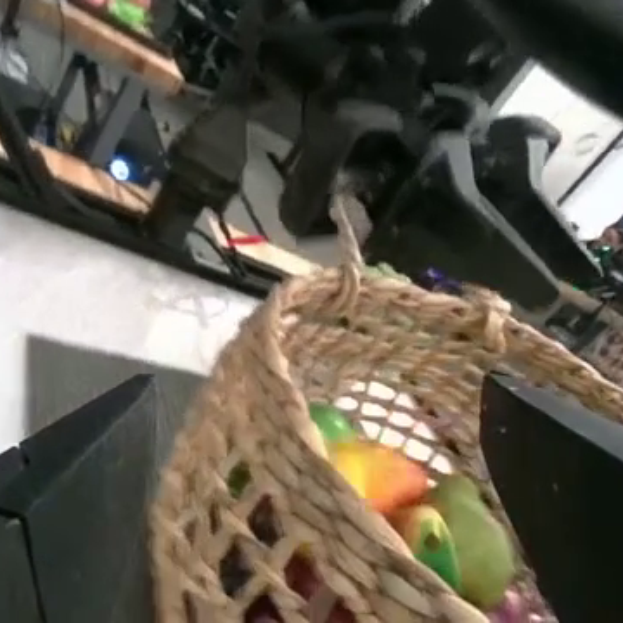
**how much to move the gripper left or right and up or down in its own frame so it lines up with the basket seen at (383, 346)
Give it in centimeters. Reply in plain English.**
It's 7.6 cm right and 13.3 cm down.

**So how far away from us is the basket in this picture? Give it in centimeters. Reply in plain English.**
Close to 46.0 cm.

